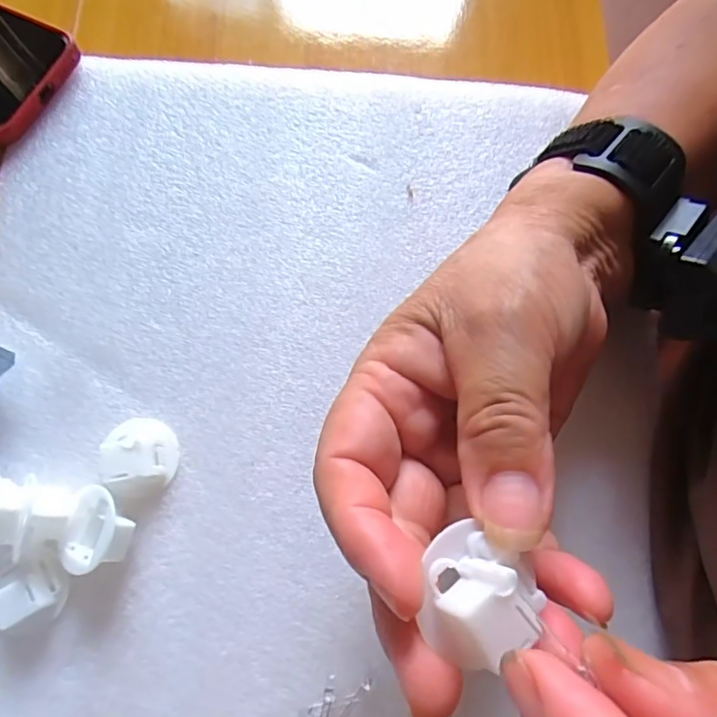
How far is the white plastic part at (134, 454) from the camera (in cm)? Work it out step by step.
Endpoints: (138, 417), (138, 499)
Physical size ~ 3.5 cm
Size in pixels = 499 - 417 = 82 px
Focal length ~ 550 px
Depth = focal length * physical size / size in pixels = 550 * 3.5 / 82 = 23.5 cm
